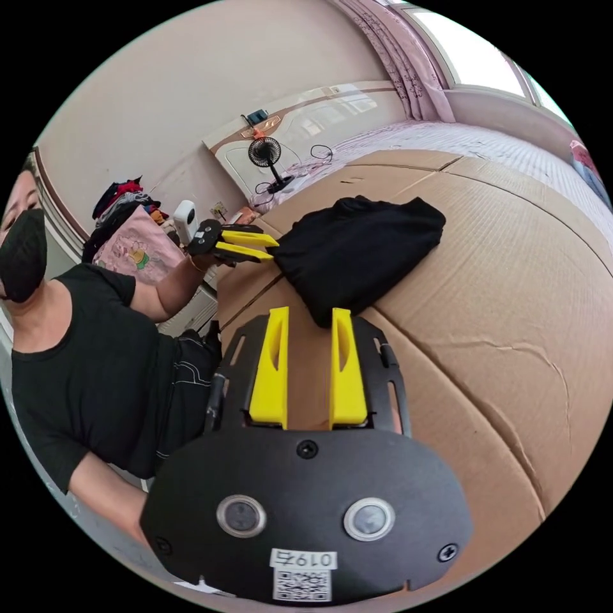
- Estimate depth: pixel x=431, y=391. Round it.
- About 14 cm.
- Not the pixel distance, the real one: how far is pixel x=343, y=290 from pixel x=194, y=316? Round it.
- About 118 cm.
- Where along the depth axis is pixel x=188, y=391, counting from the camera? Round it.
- About 29 cm.
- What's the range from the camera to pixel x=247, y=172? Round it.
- About 101 cm.
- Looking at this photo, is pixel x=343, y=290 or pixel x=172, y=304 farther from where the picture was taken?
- Pixel x=172, y=304.
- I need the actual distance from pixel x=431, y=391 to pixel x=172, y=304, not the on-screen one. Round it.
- About 59 cm.
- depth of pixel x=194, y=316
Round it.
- About 106 cm.
